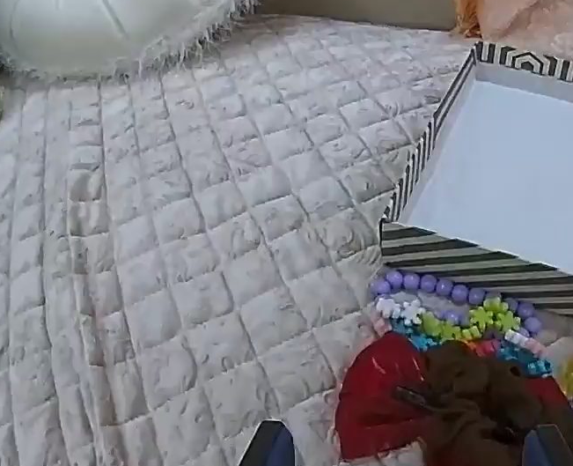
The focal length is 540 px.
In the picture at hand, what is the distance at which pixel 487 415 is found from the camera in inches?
7.73

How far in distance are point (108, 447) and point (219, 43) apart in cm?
40.8

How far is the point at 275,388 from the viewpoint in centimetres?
25.2

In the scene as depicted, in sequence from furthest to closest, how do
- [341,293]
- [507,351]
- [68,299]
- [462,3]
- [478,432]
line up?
[462,3], [68,299], [341,293], [507,351], [478,432]

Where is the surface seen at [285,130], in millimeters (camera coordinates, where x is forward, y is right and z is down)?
(407, -2, -77)

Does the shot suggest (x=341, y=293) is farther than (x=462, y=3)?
No

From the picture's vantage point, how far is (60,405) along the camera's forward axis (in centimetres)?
26.3

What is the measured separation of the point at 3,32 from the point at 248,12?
0.953 ft

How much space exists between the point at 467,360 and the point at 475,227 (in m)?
0.120

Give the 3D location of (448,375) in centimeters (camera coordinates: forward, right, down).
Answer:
(20.5, 6.4, 5.7)

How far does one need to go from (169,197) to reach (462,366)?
236 mm

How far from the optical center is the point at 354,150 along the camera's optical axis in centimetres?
37.9

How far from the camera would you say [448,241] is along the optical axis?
258mm

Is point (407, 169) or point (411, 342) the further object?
point (407, 169)

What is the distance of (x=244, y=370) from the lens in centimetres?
26.1

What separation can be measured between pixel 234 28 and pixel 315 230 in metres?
0.330

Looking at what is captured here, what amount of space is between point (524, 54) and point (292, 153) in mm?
199

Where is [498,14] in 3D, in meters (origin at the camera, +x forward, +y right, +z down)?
(0.461, 0.189, -0.214)

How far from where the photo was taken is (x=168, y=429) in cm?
24.4

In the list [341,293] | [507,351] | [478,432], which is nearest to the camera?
[478,432]

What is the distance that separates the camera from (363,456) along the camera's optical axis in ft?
0.719

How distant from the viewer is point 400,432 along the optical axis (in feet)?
0.718

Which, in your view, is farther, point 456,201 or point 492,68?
point 492,68
